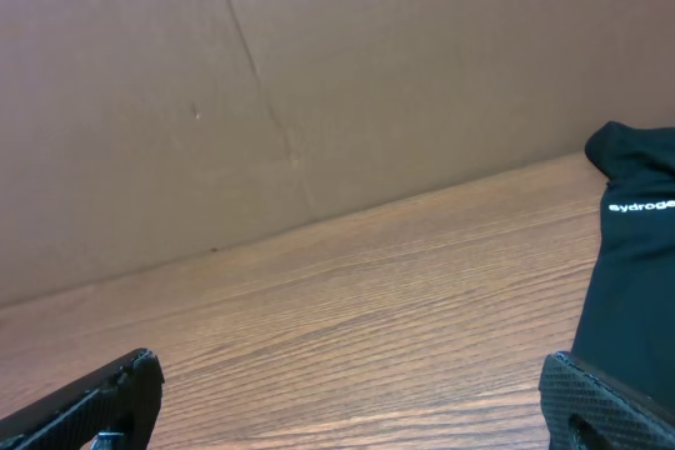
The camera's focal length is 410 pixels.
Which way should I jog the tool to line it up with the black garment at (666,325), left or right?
right
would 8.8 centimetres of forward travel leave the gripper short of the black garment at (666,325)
Yep
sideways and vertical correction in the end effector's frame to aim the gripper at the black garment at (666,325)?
Right: 22.3 centimetres, down: 11.2 centimetres
